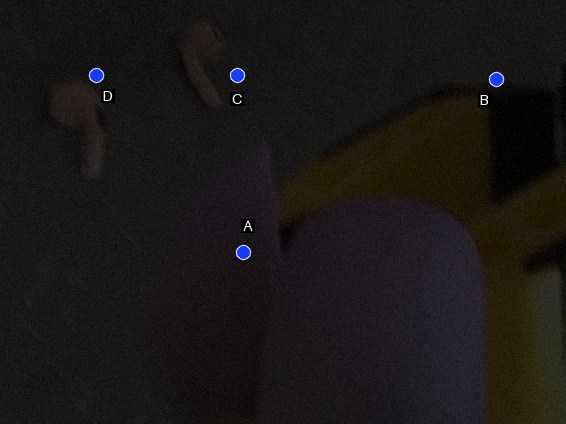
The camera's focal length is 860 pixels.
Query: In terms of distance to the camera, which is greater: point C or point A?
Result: point C
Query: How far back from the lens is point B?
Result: 491 millimeters
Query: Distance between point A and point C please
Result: 272 millimeters
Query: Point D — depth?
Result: 309 millimeters
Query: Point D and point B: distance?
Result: 265 millimeters
